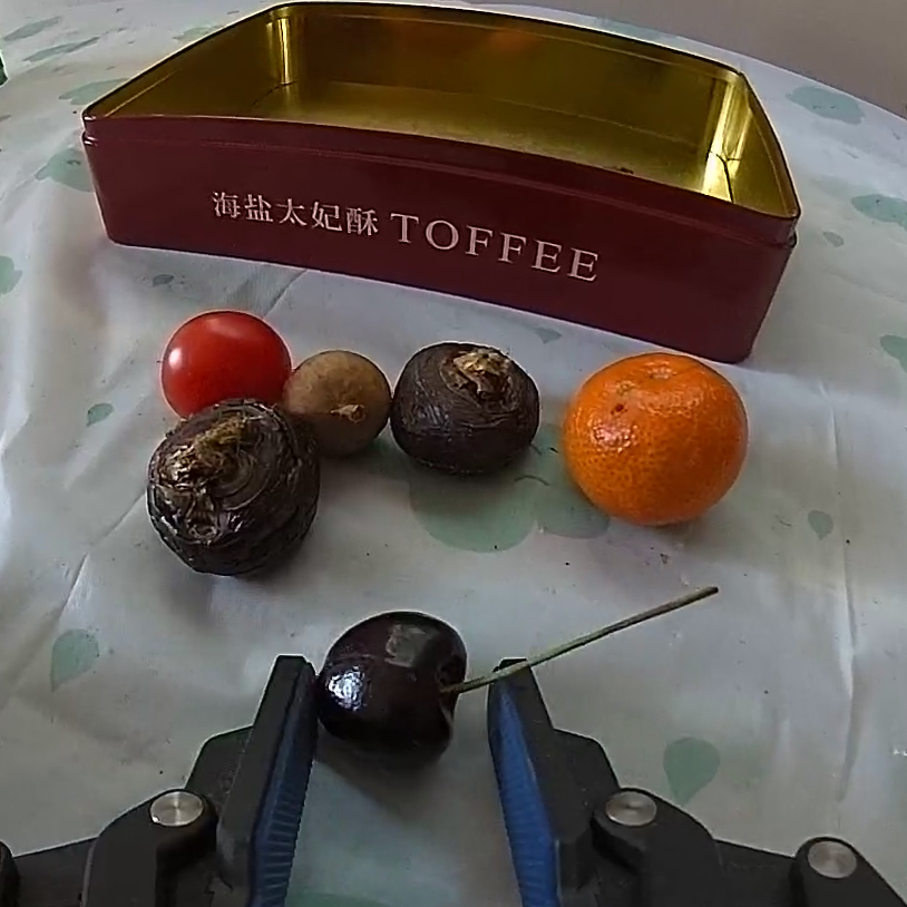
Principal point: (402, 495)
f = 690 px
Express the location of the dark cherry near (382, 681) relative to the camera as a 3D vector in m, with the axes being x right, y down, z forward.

[-0.003, 0.029, 0.112]

